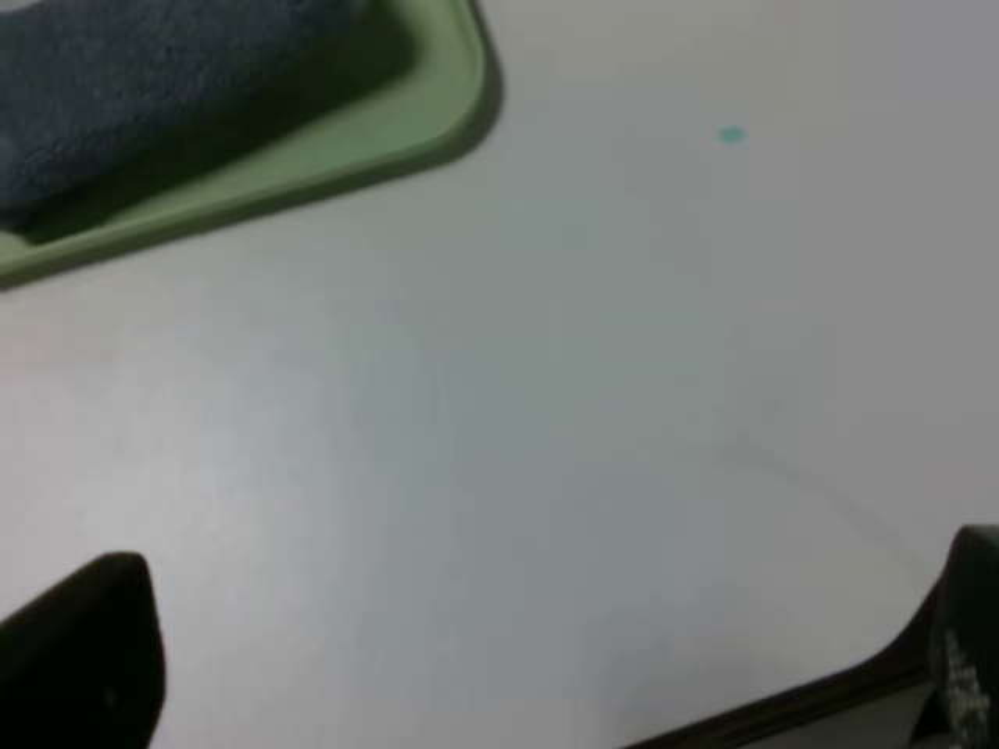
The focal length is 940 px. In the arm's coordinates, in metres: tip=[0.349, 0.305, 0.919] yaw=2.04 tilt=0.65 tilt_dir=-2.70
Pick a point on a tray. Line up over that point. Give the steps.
Tray: at (420, 125)
Spot straight below the gripper: (504, 613)
Error right in the image ≈ -0.031 m
Error up in the image ≈ 0.178 m
Image right, in the arm's axes = (cos(yaw), sin(yaw)) = (cos(2.04), sin(2.04)) = (-0.452, 0.892)
Image up, in the arm's axes = (-sin(yaw), cos(yaw)) = (-0.892, -0.452)
Move = error right * image right + error up * image up = -0.031 * (-0.452, 0.892) + 0.178 * (-0.892, -0.452) = (-0.145, -0.108) m
Goal = tip + move = (0.349, 0.305) + (-0.145, -0.108) = (0.204, 0.197) m
Distance to move = sqrt((-0.145)^2 + (-0.108)^2) = 0.181 m
Lined up to begin with (within 0.02 m)? 0.181 >= 0.02, so no
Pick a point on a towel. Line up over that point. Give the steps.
Towel: at (141, 70)
Spot straight below the gripper: (504, 613)
Error right in the image ≈ -0.122 m
Error up in the image ≈ 0.177 m
Image right, in the arm's axes = (cos(yaw), sin(yaw)) = (cos(2.04), sin(2.04)) = (-0.452, 0.892)
Image up, in the arm's axes = (-sin(yaw), cos(yaw)) = (-0.892, -0.452)
Move = error right * image right + error up * image up = -0.122 * (-0.452, 0.892) + 0.177 * (-0.892, -0.452) = (-0.103, -0.189) m
Goal = tip + move = (0.349, 0.305) + (-0.103, -0.189) = (0.246, 0.116) m
Distance to move = sqrt((-0.103)^2 + (-0.189)^2) = 0.215 m
Lined up to begin with (within 0.02 m)? 0.215 >= 0.02, so no
